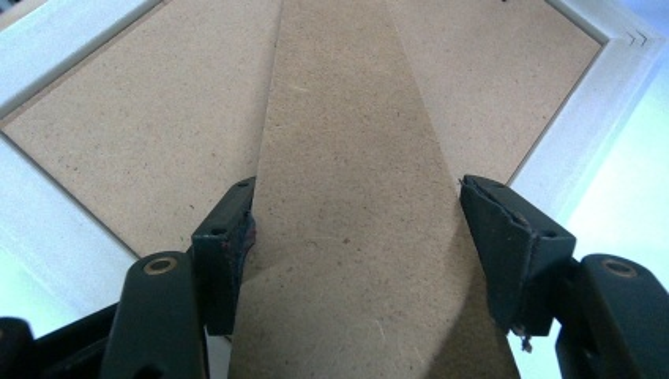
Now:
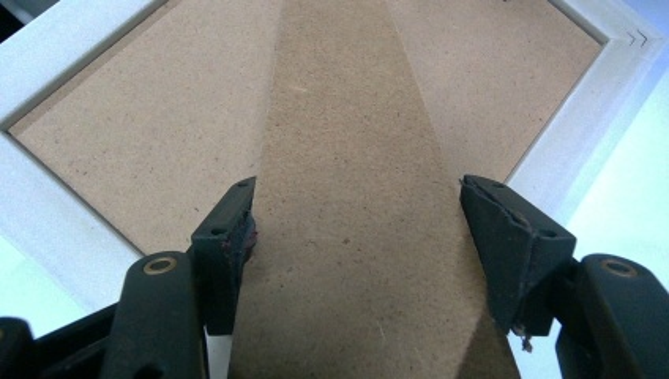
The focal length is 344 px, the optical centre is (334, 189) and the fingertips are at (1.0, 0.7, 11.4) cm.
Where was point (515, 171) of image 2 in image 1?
[520, 168]
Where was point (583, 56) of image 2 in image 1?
[584, 55]
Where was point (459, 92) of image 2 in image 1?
[461, 90]
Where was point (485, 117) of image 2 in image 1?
[488, 115]
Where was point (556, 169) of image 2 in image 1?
[562, 166]
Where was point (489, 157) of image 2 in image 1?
[494, 154]
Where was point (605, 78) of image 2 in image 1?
[607, 76]
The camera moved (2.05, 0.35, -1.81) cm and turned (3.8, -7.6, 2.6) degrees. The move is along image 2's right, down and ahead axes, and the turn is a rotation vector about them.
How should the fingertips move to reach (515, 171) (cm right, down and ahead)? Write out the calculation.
Match in image 1: (520, 168)
Lens distortion: small
With the camera's turn undone = (520, 168) rotated by (-3.8, 7.6, -2.6) degrees = (583, 180)
Shift in x = 583 - 515 = 68 px
Pixels from centre = 583 - 334 = 249 px
Depth = (focal length * move right - pixels from centre * move ahead) / shift = (344 * 2.05 - 249 * (-1.81)) / 68 = (705.2 - (-450.69)) / 68 = 1155.89 / 68 = 17.0 cm
Right of the camera = (x - centre x) * depth / focal length = (515 - 334) * 17.0 / 344 = 8.9 cm
Down from the camera = (y - centre y) * depth / focal length = (171 - 189) * 17.0 / 344 = -0.9 cm
Offset = (right, down, depth) - fingertips = (8.9, -0.9, 17.0) - (1.0, 0.7, 11.4) = (7.9, -1.6, 5.6) cm
Between the fingers? no
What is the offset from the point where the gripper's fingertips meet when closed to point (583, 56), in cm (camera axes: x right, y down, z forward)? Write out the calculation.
Match in image 1: (584, 55)
Lens distortion: small
With the camera's turn undone = (584, 55) rotated by (-3.8, 7.6, -2.6) degrees = (647, 54)
Shift in x = 647 - 583 = 64 px
Pixels from centre = 647 - 334 = 313 px
Depth = (focal length * move right - pixels from centre * move ahead) / shift = (344 * 2.05 - 313 * (-1.81)) / 64 = (705.2 - (-566.53)) / 64 = 1271.73 / 64 = 19.9 cm
Right of the camera: about 14.6 cm
Down from the camera: about -7.8 cm
Offset = (right, down, depth) - fingertips = (14.6, -7.8, 19.9) - (1.0, 0.7, 11.4) = (13.6, -8.5, 8.5) cm
Between the fingers? no
